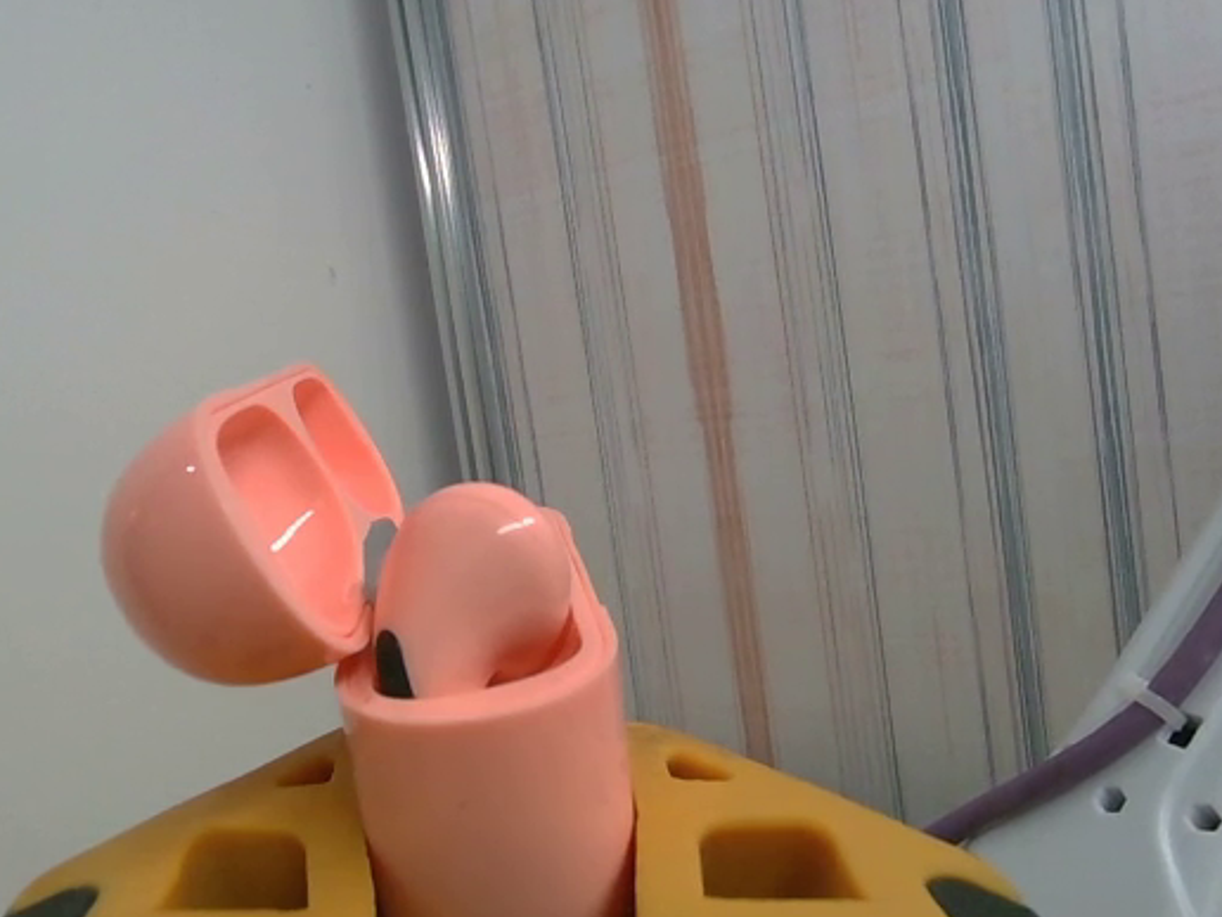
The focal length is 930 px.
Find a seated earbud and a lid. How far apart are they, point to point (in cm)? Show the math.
Seated earbud: at (474, 584), depth ≈ 6.7 cm
Lid: at (238, 522), depth ≈ 6.7 cm
Offset across the image ≈ 1.8 cm
Depth offset = 6.7 - 6.7 = 0.0 cm
Straight-line distance = sqrt(offset across the image^2 + depth offset^2) = sqrt(1.8^2 + 0.0^2) = 1.8 cm
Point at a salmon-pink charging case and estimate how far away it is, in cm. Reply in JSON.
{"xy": [496, 809], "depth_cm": 6.1}
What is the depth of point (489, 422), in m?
0.97
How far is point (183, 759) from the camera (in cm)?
72.6
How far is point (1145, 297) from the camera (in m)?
0.65
